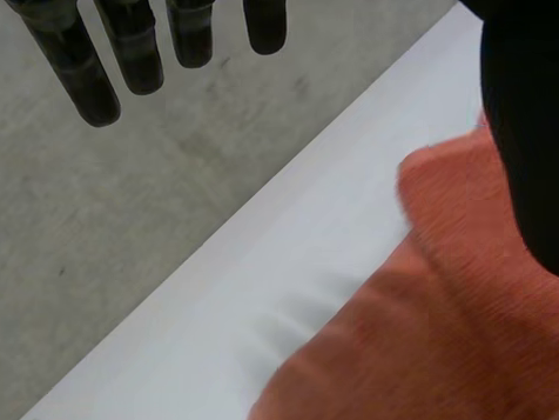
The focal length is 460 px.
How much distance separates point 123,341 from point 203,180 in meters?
0.239

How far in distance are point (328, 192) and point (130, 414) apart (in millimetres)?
259

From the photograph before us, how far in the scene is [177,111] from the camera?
629 mm

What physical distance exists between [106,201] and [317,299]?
39.5cm

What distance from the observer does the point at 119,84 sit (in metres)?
0.597

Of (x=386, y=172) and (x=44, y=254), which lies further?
(x=44, y=254)

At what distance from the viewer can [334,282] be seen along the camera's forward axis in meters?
0.301

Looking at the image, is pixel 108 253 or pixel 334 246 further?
pixel 108 253

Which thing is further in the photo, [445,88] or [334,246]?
[445,88]

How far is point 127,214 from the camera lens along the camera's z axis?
0.607 m

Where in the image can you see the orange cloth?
(455,371)

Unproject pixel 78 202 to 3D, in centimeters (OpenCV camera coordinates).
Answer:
(-25.6, -0.9, 58.4)

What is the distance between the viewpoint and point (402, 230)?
297 millimetres

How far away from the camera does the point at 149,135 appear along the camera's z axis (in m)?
0.615

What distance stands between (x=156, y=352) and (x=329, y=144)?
1.107 ft

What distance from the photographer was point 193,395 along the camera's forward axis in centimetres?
30.7

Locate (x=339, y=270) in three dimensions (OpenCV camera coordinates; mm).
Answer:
(41, 41, 310)

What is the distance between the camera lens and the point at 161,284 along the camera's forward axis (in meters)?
0.619
